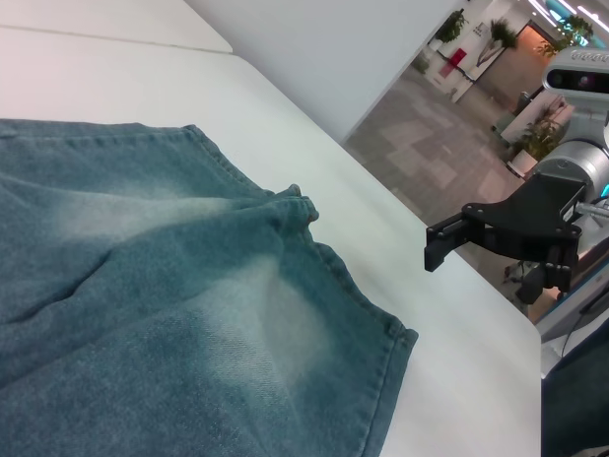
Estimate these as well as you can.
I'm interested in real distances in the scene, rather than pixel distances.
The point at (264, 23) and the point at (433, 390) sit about 60.4cm from each other.
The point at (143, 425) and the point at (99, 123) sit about 27.8cm from each other.
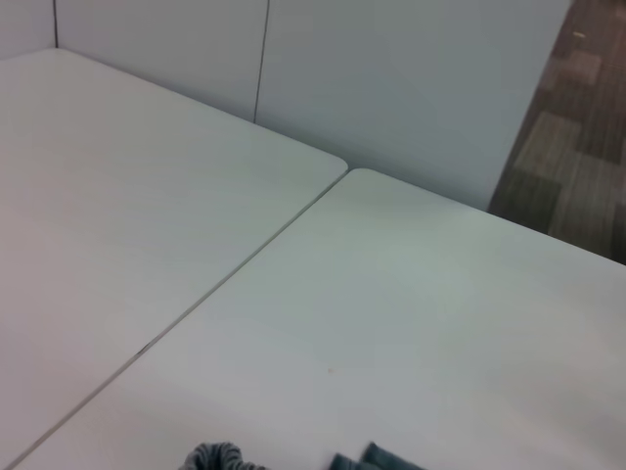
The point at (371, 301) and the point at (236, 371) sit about 17.0cm from each other.
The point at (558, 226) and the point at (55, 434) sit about 186.2cm from each other.
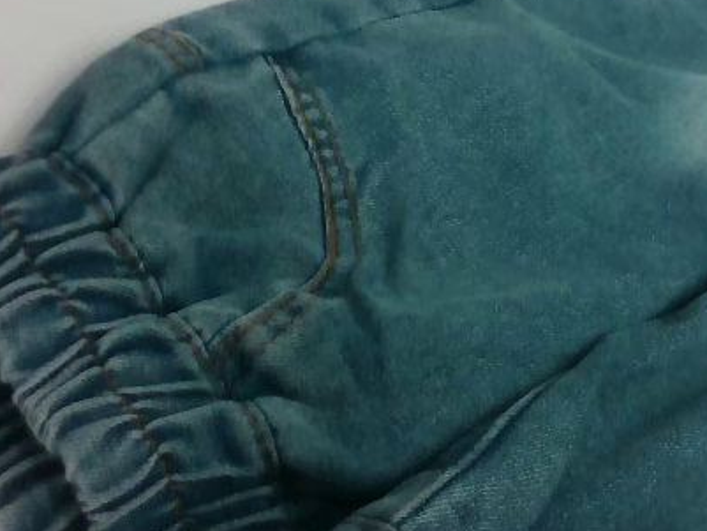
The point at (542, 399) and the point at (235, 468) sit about 8.0cm from each other.
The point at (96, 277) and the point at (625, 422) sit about 12.7cm from each other.
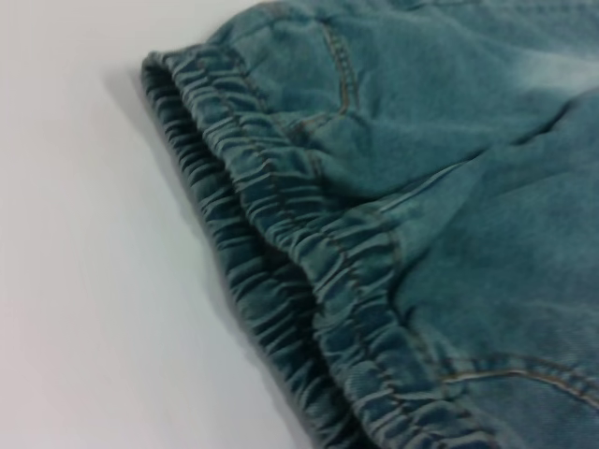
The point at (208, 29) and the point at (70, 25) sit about 6.2cm from each other.
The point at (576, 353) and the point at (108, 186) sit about 19.3cm from each other.
